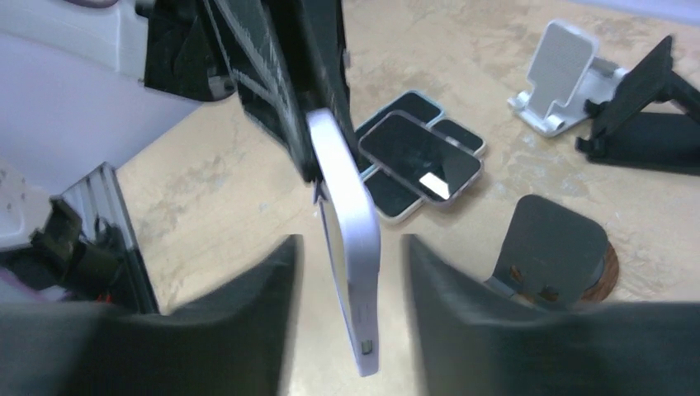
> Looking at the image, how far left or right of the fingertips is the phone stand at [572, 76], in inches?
Estimate: 8.4 inches to the right.
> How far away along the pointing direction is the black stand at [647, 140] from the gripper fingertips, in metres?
0.186 metres forward.
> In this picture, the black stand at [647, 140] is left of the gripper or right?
My answer: right.
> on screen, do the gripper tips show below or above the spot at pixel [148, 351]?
In the frame, the gripper tips are above the spot at pixel [148, 351].
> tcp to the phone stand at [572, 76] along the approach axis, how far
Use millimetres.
Something like 234 millimetres.
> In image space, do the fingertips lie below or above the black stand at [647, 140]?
In the 2D image, the fingertips are below the black stand at [647, 140].
